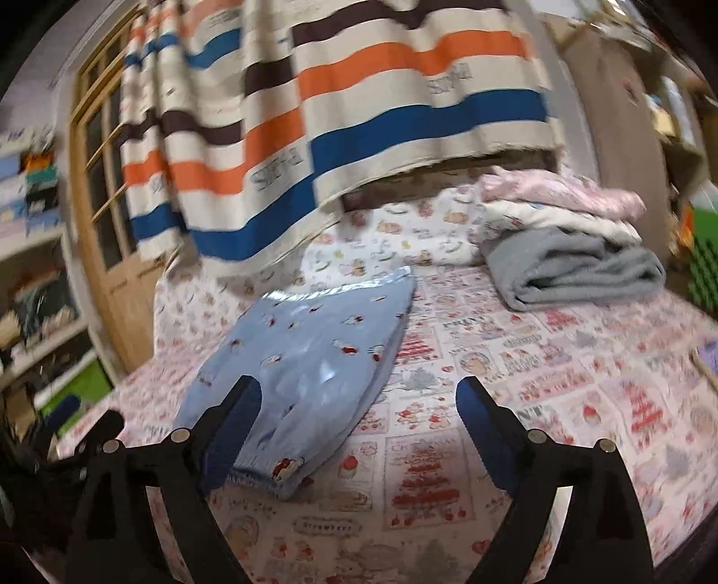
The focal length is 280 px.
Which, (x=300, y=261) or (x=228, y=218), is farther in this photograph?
(x=300, y=261)

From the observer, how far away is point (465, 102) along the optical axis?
1.252 ft

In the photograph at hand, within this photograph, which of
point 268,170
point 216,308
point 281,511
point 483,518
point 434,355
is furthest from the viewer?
point 216,308

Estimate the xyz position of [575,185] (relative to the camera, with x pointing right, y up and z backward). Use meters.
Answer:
(0.298, 0.163, -0.269)

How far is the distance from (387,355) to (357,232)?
0.308 m

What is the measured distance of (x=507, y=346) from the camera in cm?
24.2

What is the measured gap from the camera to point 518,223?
30.5cm

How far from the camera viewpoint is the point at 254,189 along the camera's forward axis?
420 mm

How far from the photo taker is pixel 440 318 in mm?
340

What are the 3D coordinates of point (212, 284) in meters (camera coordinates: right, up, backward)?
(-0.359, 0.046, -0.607)

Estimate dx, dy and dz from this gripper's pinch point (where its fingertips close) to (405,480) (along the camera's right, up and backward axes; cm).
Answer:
(2.7, -7.3, -1.5)

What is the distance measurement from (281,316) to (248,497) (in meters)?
0.327

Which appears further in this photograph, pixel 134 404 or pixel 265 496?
pixel 134 404

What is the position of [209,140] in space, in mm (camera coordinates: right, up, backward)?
(-320, 344, -449)

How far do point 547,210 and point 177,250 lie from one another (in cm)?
89.7

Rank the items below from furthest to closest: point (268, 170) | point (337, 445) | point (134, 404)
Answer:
point (268, 170) → point (134, 404) → point (337, 445)

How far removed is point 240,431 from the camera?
3.36 inches

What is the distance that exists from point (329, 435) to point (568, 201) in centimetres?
38.1

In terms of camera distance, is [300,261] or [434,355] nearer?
[434,355]

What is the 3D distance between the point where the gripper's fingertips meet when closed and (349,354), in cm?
14.2

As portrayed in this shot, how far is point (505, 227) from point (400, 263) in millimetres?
235

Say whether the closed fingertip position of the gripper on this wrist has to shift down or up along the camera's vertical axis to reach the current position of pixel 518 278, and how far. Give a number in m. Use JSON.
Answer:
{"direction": "up", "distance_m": 0.065}

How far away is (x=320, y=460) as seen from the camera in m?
0.168

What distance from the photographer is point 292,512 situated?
13.7 cm

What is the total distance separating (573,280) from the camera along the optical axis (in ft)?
0.890

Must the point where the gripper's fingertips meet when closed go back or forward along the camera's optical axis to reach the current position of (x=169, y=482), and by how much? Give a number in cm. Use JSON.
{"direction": "back", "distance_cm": 8.3}

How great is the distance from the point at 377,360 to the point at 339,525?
15.3cm
